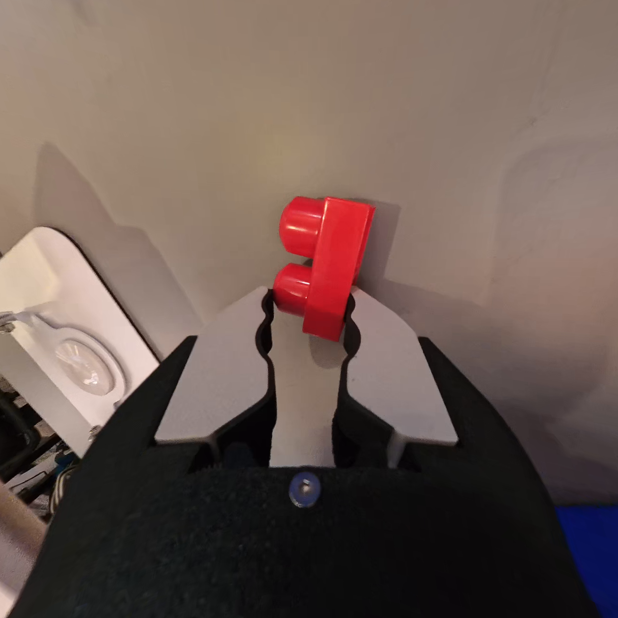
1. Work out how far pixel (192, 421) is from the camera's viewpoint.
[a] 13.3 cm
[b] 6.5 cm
b
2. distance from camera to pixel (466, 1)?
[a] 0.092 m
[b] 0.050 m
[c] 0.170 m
a
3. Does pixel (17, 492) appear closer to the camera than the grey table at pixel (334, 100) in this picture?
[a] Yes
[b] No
b
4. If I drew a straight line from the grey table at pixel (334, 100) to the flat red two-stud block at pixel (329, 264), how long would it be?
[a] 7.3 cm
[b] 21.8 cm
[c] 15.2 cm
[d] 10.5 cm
a
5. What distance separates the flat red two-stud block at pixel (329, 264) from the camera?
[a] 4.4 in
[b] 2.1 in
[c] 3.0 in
a
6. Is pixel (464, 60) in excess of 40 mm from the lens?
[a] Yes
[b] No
a
